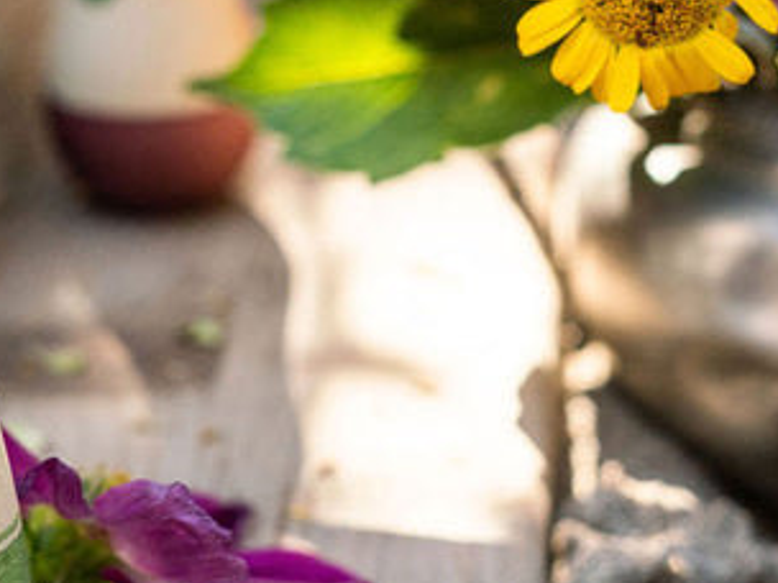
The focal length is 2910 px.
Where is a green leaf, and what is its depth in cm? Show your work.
Position in the image: (390, 72)
Edge pixels: (206, 80), (571, 93)
Span in the image = sqrt((571 - 206)**2 + (93 - 80)**2) = 365 px
True span ~ 5.2 cm
Depth = focal length * true span / span in the image = 2910 * 5.2 / 365 = 41.5 cm
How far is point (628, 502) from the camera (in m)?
0.42
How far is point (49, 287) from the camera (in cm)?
47.4
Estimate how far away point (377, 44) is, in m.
0.42
